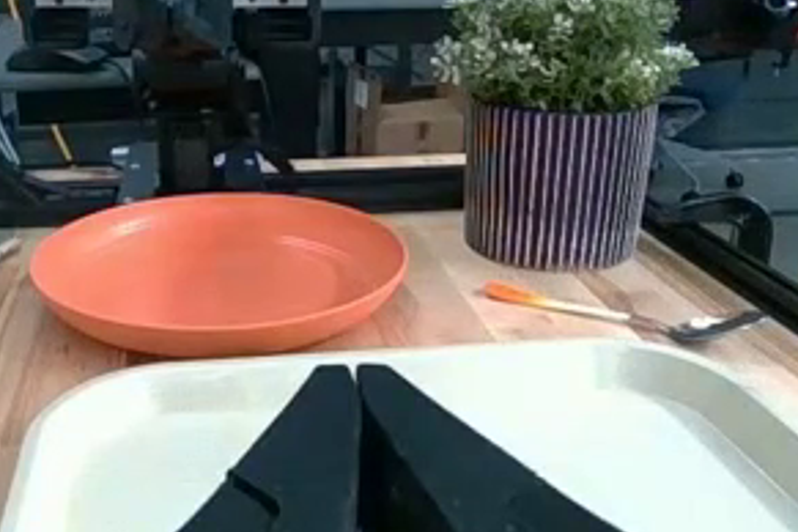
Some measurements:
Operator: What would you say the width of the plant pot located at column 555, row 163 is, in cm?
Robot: That'd be about 13.4 cm.
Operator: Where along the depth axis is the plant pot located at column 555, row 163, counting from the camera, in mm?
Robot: Maybe 654 mm.
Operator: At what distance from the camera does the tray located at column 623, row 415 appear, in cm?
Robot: 47.7 cm from the camera.
